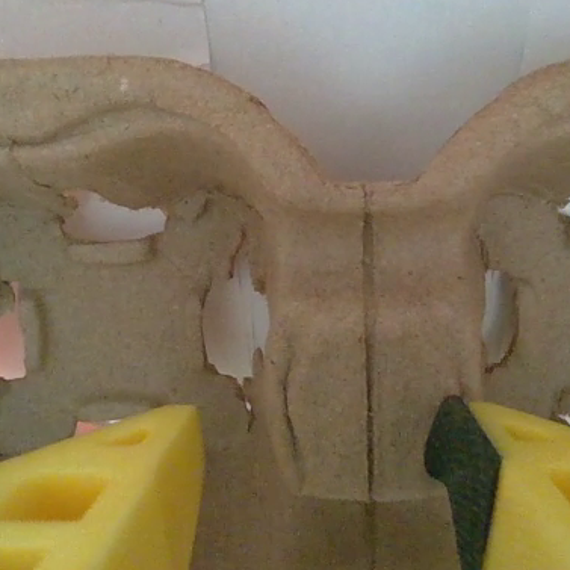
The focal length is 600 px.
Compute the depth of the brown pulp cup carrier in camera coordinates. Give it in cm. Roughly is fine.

It's about 11 cm away.

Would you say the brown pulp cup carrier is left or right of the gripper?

I'd say left.

